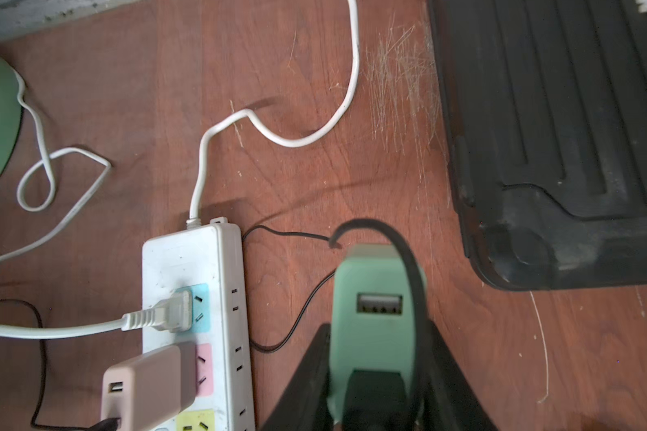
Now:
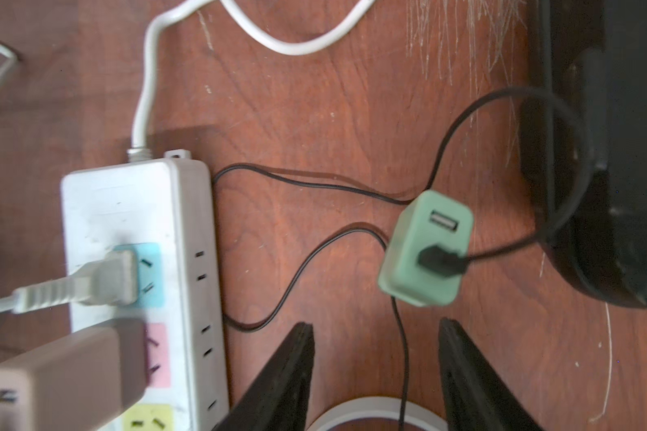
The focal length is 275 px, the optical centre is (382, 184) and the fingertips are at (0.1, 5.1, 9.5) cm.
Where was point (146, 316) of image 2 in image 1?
[196, 339]
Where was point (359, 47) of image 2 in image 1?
[341, 136]
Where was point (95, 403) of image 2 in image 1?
[166, 398]
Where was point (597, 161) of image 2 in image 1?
[470, 198]
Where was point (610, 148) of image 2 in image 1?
[475, 189]
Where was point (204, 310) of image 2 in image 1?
[237, 334]
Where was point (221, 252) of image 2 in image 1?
[248, 291]
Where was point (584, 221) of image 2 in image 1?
[474, 235]
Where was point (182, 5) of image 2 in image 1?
[223, 121]
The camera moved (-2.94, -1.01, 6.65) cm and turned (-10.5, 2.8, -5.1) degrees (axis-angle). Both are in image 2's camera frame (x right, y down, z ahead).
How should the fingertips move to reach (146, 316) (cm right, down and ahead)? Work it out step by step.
In image 1: (196, 339)
Lens distortion: small, but non-square pixels can throw off triangulation
Depth ≈ 15.1 cm
Right of the camera ≈ -13.0 cm
Down from the camera ≈ 6.8 cm
From the fingertips = (right, down, depth) - fingertips = (-13.0, 6.8, 15.1) - (0.1, 5.1, 9.5) = (-13.1, 1.7, 5.6) cm
Between the fingers? no
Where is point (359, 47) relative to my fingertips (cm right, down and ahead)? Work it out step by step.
In image 1: (341, 136)
Lens distortion: small, but non-square pixels can throw off triangulation
Depth ≈ 16.9 cm
Right of the camera ≈ -1.4 cm
Down from the camera ≈ -7.9 cm
From the fingertips = (right, down, depth) - fingertips = (-1.4, -7.9, 16.9) - (0.1, 5.1, 9.5) = (-1.5, -13.0, 7.4) cm
Between the fingers? no
